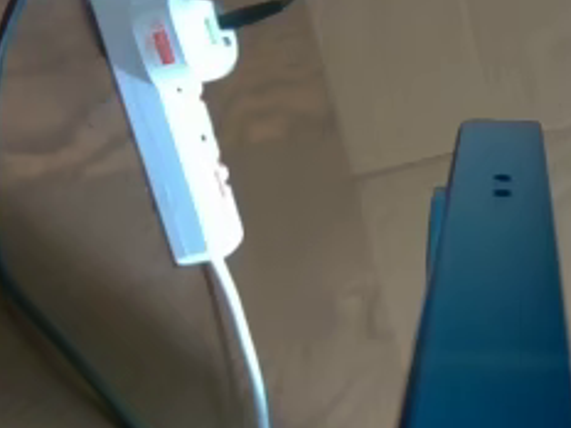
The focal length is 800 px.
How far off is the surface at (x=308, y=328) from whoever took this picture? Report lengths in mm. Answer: Close to 682 millimetres.
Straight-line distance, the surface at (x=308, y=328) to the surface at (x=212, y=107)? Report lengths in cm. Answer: I'd say 19.8 centimetres.
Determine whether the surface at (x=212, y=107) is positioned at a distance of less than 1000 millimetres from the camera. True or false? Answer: true
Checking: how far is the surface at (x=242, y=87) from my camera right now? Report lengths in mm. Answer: It's about 672 millimetres away.
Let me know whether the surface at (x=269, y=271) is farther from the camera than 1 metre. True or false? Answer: false
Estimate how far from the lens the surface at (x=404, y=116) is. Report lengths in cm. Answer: It's roughly 88.6 centimetres from the lens.
